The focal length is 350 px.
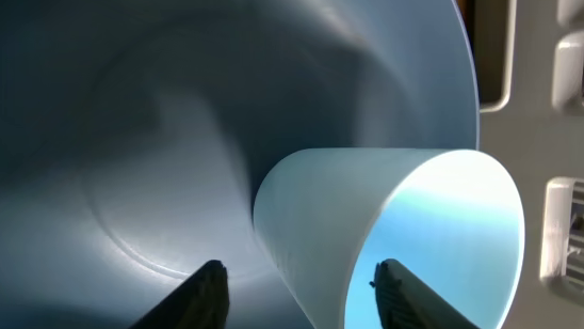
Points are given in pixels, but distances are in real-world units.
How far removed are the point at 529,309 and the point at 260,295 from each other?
0.501ft

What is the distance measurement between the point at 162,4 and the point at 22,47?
4.9 cm

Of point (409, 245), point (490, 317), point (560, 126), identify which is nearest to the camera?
point (490, 317)

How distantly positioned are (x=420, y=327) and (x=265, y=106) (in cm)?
11.6

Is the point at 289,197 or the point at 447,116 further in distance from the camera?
the point at 447,116

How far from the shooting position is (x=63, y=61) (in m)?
0.12

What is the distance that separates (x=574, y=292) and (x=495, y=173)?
13.0 centimetres

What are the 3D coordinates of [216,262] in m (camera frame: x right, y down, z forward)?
(-0.020, 0.026, 0.094)

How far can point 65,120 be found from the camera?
0.12m

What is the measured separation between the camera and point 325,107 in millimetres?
171

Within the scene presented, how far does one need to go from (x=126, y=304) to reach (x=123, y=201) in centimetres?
4.1

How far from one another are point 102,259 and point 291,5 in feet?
0.42

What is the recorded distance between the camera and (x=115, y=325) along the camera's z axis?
133 millimetres

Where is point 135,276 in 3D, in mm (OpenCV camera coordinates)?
(-62, 44, 140)

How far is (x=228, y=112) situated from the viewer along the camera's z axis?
150 mm

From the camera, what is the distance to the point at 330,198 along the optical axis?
100 mm

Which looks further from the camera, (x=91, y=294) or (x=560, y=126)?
(x=560, y=126)

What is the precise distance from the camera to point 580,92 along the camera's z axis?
0.544ft

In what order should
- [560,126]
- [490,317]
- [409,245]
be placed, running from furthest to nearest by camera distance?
[560,126]
[409,245]
[490,317]

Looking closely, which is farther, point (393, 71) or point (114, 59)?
point (393, 71)

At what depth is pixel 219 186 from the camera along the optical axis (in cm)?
15.2

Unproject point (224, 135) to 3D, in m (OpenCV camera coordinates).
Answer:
(-0.029, -0.013, 0.150)

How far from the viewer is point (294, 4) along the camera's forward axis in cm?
15.1
